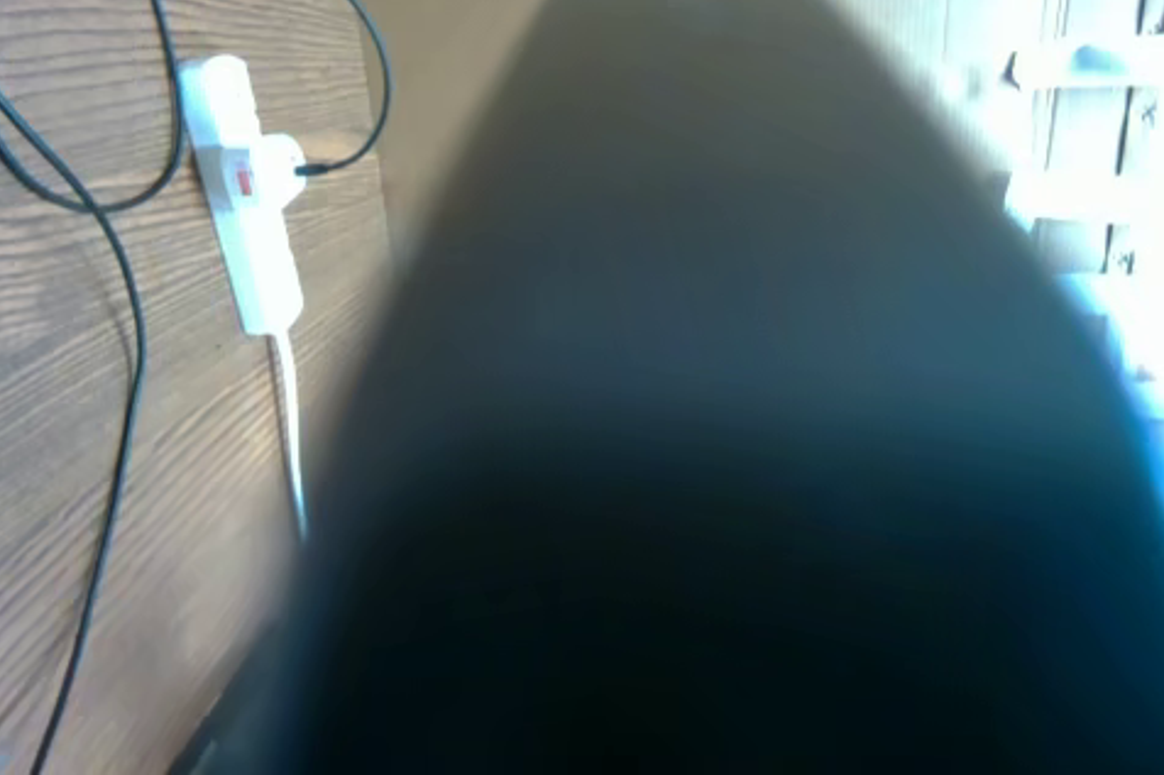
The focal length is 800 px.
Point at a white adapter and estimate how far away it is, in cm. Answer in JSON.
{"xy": [250, 162], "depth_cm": 54.7}
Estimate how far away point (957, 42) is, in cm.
83.8
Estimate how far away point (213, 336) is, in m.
0.57
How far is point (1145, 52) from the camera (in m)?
0.82
